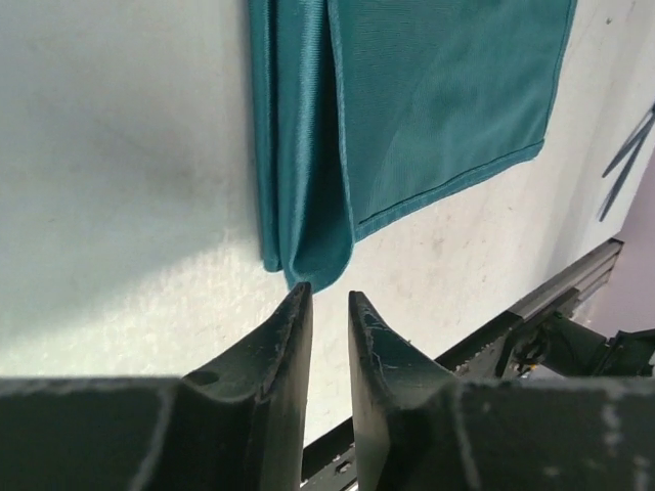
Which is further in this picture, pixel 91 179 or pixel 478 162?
pixel 478 162

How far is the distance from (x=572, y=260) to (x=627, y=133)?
15.5 centimetres

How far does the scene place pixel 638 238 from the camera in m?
0.69

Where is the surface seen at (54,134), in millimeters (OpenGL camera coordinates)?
(-68, 28, -109)

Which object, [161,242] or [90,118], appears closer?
[90,118]

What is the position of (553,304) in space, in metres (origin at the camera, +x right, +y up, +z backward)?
(0.268, -0.070, -0.515)

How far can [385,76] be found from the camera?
171 millimetres

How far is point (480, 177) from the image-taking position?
0.879ft

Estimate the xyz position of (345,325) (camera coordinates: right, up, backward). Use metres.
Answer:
(0.010, -0.043, -0.233)

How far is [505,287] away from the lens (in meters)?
0.39

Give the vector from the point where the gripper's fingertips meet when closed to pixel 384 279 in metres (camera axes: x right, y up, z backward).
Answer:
(0.031, 0.000, -0.093)

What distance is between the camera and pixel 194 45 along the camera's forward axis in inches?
4.90

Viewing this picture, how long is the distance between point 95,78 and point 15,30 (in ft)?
0.06

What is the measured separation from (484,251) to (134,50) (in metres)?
0.28

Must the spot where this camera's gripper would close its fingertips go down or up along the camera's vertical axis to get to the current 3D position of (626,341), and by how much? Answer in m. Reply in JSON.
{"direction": "down", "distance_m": 0.081}

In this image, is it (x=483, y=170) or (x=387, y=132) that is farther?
(x=483, y=170)

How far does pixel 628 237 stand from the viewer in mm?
701

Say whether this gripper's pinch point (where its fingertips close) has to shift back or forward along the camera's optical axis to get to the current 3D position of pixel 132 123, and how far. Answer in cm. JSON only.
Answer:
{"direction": "back", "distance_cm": 2.9}

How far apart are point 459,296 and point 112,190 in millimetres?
261

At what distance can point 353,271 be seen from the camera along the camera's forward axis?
0.720ft

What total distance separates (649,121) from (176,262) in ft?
1.96

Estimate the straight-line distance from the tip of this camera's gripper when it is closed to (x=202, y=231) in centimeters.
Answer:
4.9

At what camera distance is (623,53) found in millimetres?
377

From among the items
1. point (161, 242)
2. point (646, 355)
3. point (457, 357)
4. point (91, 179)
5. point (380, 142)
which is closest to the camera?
point (91, 179)

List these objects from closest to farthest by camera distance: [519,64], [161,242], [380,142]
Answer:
[161,242]
[380,142]
[519,64]

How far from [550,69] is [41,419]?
12.71 inches

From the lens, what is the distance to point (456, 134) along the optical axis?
232 mm
